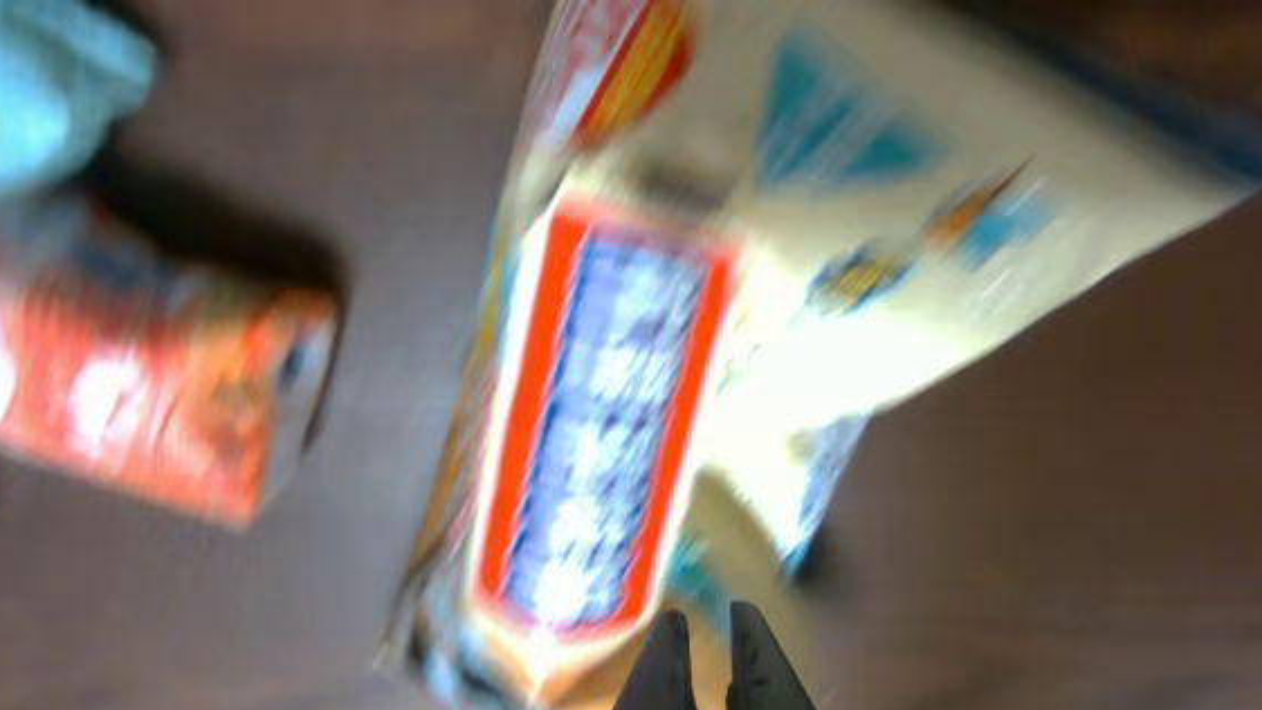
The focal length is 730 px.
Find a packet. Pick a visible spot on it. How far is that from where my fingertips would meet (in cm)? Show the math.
Where the fingertips would meet: pixel (687, 669), depth: about 9.5 cm
Packet: pixel (153, 360), depth: about 14.8 cm
Forward = object depth - fingertip depth = 14.8 - 9.5 = 5.3 cm
Right of the fingertips: about -10.9 cm
Down from the fingertips: about -4.3 cm
Straight-line distance = sqrt(forward^2 + right^2 + down^2) = sqrt(5.3^2 + (-10.9)^2 + (-4.3)^2) = 12.9 cm
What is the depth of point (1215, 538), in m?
0.221
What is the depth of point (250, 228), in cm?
17.5
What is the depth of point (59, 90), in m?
0.141
